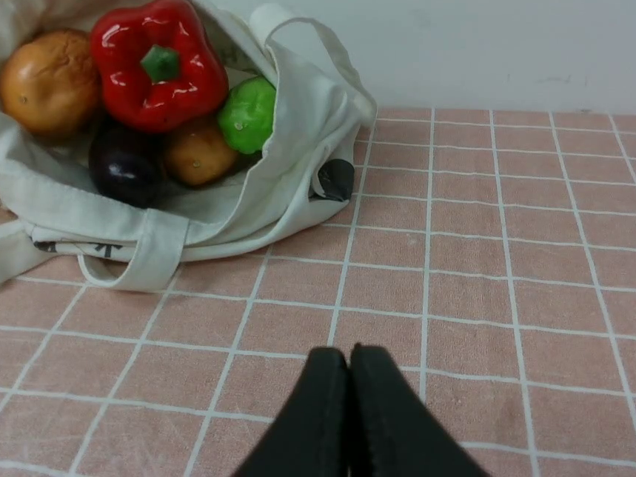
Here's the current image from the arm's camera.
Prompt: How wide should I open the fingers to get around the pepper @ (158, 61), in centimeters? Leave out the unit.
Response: 6.9

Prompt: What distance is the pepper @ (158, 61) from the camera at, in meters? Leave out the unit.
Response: 0.400

